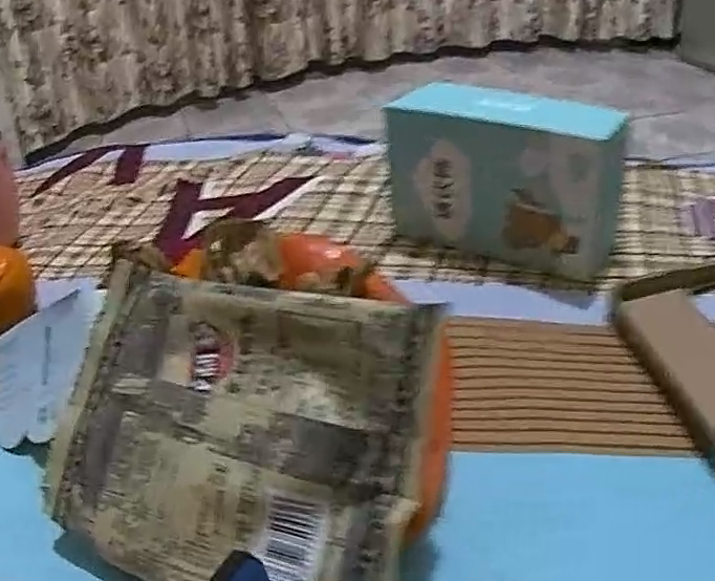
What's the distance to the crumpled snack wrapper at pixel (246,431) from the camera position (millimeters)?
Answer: 169 millimeters
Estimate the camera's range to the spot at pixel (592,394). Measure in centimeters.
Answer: 21.7 centimeters
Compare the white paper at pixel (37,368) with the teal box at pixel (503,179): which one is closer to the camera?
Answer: The white paper
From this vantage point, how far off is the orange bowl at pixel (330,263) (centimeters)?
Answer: 22.5 centimeters
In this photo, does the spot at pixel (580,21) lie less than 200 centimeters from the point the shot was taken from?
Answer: No
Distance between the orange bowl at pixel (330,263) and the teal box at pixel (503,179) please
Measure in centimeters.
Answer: 9.8 centimeters
